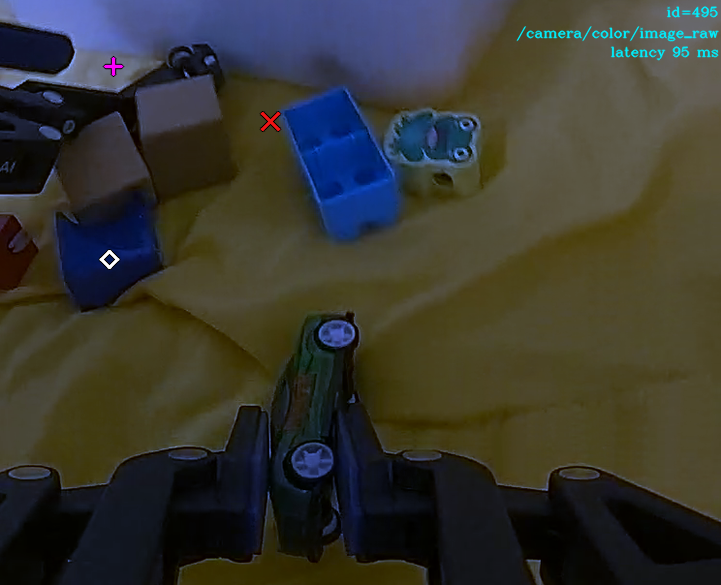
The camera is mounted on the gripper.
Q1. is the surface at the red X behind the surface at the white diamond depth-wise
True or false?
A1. True

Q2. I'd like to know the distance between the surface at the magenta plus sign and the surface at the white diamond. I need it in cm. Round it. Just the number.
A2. 13

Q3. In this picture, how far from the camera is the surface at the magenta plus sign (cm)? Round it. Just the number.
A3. 30

